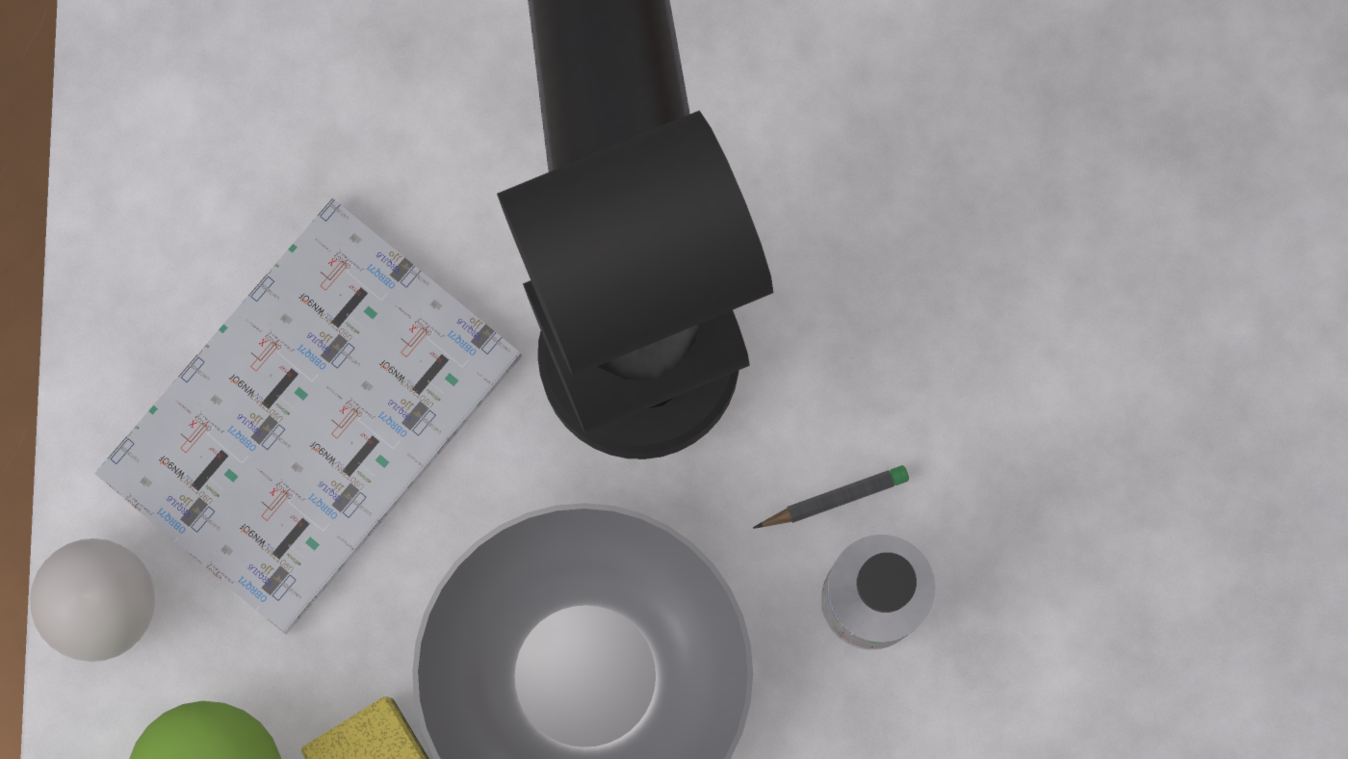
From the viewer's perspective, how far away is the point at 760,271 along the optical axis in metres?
1.141

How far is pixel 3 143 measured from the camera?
2353 millimetres

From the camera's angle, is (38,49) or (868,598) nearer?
(868,598)

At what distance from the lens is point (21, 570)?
2.296 m

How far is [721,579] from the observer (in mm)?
1479

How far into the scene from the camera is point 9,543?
2300 mm

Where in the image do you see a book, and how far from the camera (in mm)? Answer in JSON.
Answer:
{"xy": [308, 415], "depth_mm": 1523}

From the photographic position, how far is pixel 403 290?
5.031 feet

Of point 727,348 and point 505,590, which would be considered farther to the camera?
point 505,590

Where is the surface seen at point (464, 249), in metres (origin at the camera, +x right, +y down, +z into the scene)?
(-0.119, -0.073, 1.550)

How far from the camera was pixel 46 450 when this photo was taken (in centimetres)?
153.3

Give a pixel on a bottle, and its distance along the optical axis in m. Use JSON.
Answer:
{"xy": [877, 591], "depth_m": 1.395}

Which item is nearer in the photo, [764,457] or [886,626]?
[886,626]

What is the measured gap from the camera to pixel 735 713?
1.474 metres

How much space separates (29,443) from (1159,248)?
112.8cm

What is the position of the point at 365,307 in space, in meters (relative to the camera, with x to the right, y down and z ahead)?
(-0.173, -0.040, 1.532)

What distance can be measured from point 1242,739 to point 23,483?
1.182 metres

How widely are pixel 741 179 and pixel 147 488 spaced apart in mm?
375

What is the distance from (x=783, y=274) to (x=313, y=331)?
0.266 m
